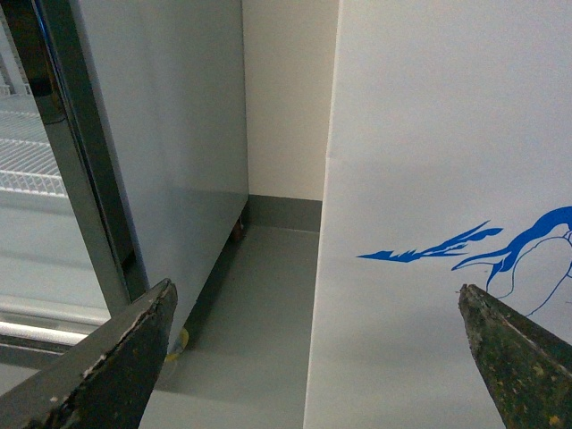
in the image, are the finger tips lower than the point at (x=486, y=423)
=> No
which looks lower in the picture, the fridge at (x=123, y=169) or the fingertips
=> The fingertips
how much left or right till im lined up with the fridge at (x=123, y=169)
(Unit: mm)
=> Left 188 mm
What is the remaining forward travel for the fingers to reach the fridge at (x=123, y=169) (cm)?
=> 29.1 cm
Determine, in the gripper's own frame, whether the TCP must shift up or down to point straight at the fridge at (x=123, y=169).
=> Down
